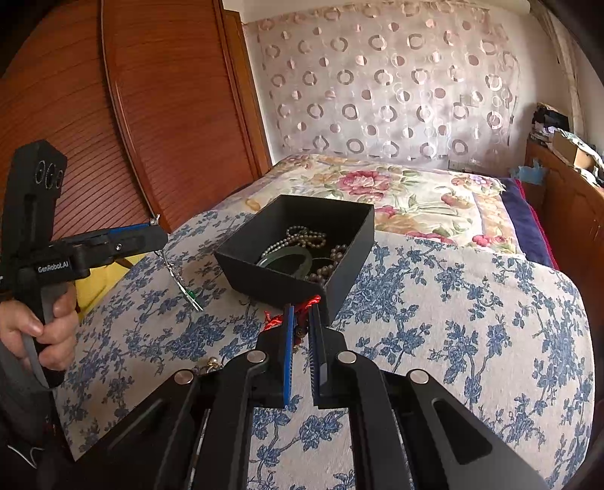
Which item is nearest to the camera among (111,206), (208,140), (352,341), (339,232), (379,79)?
(352,341)

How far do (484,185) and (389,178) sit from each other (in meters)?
0.534

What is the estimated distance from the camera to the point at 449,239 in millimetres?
642

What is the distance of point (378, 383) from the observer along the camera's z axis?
6.3 centimetres

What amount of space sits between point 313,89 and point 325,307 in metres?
2.111

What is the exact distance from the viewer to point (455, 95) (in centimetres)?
117.1

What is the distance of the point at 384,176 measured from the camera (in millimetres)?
1092

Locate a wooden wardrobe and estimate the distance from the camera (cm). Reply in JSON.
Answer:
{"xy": [132, 113], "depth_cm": 59.8}

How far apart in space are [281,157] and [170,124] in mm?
1591

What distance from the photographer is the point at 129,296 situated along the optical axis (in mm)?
281

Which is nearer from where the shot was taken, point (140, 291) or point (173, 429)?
point (173, 429)

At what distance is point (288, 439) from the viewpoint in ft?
0.417

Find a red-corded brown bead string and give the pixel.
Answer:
[302, 305]

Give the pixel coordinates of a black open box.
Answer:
[264,264]

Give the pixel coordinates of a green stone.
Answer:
(191,294)

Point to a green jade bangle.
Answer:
[291,262]

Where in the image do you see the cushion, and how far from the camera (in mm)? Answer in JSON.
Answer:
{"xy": [472, 320], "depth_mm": 165}

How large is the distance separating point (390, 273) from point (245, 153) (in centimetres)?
127.2

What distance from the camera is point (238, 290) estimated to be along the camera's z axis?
0.831ft

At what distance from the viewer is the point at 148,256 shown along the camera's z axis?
361 mm

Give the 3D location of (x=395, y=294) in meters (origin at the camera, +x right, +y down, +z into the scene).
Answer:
(0.092, 0.040, 0.211)

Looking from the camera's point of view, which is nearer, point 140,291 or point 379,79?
point 140,291

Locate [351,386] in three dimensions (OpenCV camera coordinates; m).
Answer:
(0.017, 0.044, 0.067)
